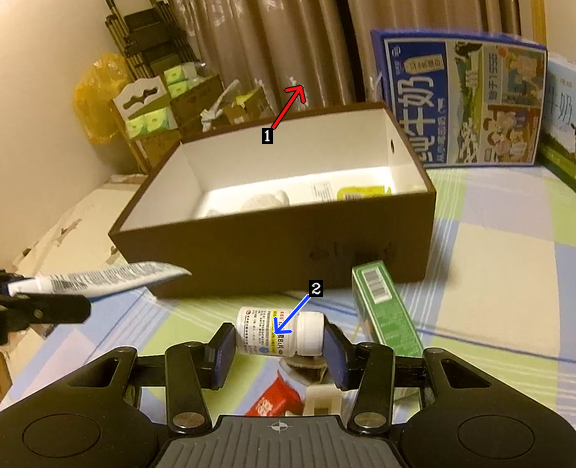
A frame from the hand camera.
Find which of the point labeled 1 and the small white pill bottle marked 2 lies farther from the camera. The point labeled 1.
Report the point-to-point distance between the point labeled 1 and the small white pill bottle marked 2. 1.723 m.
